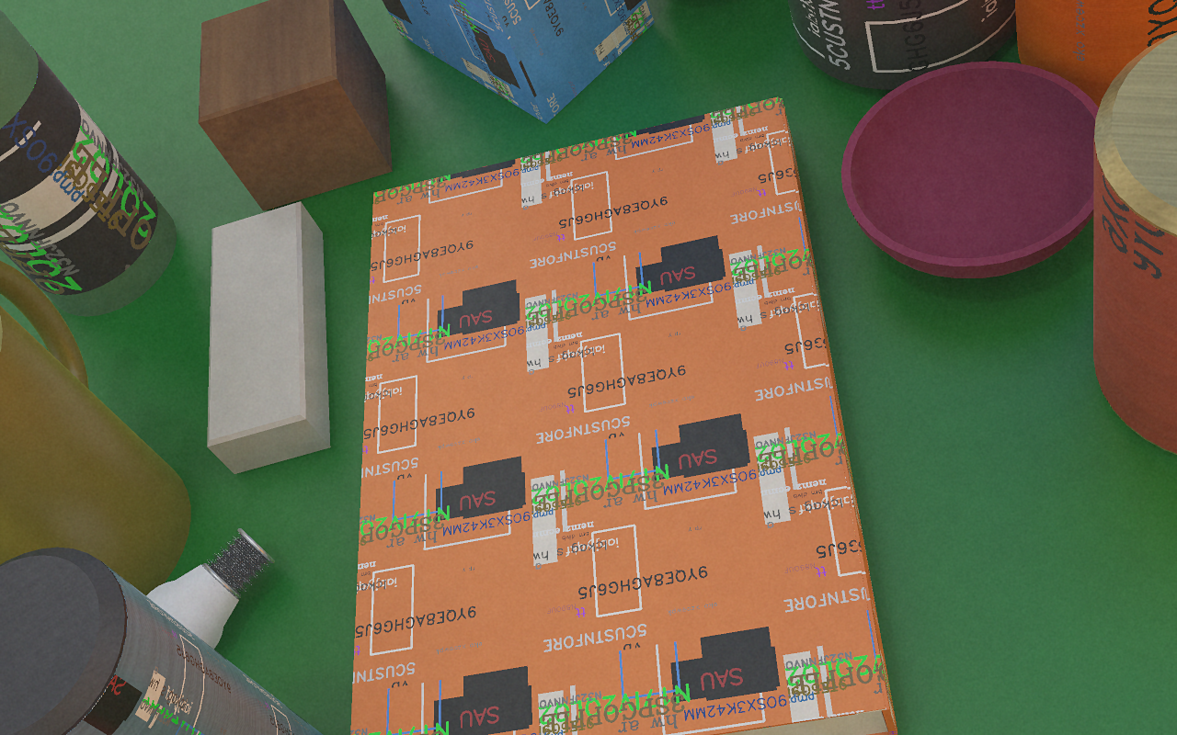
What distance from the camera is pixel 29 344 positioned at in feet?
1.449

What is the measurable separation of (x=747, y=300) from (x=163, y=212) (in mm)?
256

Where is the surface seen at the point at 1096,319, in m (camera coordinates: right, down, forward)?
(0.144, -0.014, 0.415)

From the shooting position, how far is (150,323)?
57.0cm

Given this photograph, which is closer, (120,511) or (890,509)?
(890,509)

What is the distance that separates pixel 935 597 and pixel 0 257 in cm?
41.4

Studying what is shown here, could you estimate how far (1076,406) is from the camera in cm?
44.1

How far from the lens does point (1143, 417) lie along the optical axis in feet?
1.364

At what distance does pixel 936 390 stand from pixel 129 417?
0.967 ft

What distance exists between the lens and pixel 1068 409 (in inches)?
17.37

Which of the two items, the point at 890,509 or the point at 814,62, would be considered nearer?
the point at 890,509

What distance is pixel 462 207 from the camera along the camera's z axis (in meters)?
0.523

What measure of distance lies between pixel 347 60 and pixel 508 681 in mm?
257

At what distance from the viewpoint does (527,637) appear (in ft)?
1.388

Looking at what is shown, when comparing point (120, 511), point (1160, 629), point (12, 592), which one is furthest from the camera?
point (120, 511)

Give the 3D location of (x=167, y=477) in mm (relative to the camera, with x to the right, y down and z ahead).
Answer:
(-146, 38, 506)

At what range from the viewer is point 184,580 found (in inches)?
18.48
